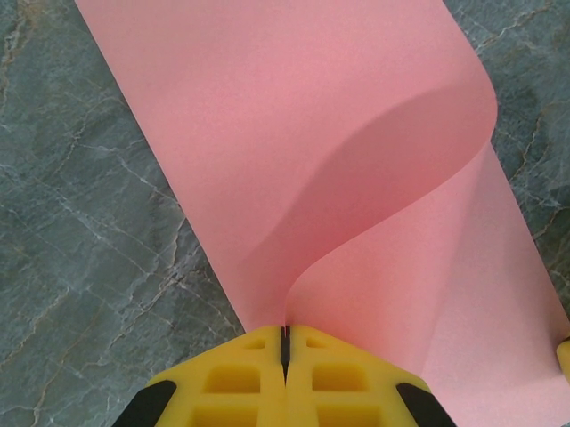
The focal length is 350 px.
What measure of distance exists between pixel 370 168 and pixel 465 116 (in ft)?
0.11

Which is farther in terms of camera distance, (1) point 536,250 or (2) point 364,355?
(1) point 536,250

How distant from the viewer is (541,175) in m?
0.11

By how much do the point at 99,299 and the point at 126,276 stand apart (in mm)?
11

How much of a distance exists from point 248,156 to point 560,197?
101mm

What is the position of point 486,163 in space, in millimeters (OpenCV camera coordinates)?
(64, -16, 109)

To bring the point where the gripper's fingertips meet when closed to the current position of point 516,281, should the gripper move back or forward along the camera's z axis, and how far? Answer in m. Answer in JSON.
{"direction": "forward", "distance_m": 0.018}

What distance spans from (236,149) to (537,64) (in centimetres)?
9.7

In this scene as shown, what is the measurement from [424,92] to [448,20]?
0.02m

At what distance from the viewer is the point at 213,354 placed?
2.90 inches

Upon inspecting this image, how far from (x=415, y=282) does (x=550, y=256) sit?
0.154 ft

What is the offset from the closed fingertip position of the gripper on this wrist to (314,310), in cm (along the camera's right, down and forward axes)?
(0.9, -0.5, 1.3)

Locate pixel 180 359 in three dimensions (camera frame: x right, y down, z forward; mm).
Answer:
(-31, 45, 108)

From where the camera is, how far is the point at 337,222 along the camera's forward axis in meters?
0.11

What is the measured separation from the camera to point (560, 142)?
0.11 metres

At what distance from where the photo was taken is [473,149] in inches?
4.24

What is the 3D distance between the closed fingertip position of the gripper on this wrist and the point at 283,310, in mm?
15

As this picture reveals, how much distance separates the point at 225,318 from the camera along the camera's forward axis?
0.11 meters

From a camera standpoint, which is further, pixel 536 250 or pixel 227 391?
pixel 536 250

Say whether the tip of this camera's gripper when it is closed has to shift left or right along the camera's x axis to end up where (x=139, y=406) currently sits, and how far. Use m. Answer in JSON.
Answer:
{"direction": "left", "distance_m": 0.024}

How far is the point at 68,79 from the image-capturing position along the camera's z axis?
0.334 feet

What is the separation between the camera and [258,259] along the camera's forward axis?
10.6cm

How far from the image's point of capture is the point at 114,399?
10.8 centimetres

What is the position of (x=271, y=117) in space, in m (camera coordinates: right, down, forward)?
(-0.003, -0.029, 0.103)
